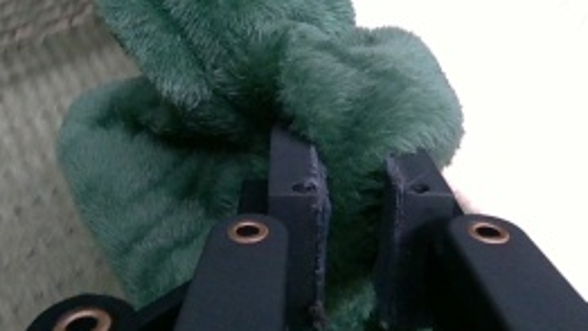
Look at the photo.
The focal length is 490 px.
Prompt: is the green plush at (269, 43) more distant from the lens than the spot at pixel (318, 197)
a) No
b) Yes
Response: b) Yes

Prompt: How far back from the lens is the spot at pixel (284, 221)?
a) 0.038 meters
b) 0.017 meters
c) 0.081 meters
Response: c) 0.081 meters

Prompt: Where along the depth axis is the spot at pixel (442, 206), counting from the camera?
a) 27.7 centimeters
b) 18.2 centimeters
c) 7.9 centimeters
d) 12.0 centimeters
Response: c) 7.9 centimeters

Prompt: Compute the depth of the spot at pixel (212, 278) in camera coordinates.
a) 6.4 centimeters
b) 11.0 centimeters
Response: a) 6.4 centimeters

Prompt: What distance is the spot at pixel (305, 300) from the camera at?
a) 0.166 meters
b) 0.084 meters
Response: b) 0.084 meters

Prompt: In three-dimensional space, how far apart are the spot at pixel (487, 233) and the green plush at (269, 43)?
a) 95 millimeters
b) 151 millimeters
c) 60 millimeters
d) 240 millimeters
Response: c) 60 millimeters

